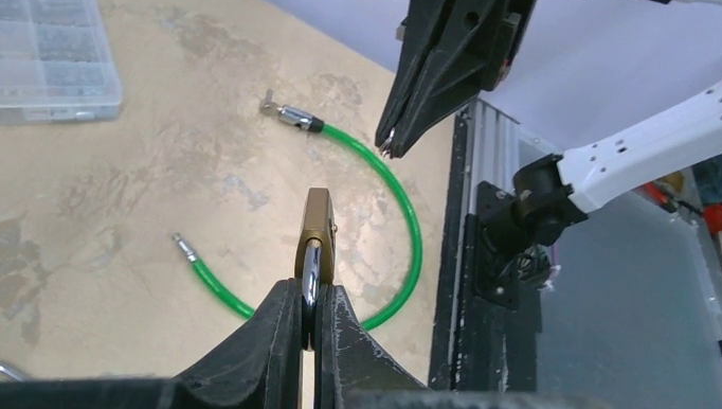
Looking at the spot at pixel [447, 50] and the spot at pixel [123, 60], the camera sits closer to the spot at pixel [447, 50].
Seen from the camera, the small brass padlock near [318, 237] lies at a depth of 14.3 cm.
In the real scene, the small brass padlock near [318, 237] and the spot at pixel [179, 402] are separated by 11.0 cm, point to point.
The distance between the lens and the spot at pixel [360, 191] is 59.8 cm.
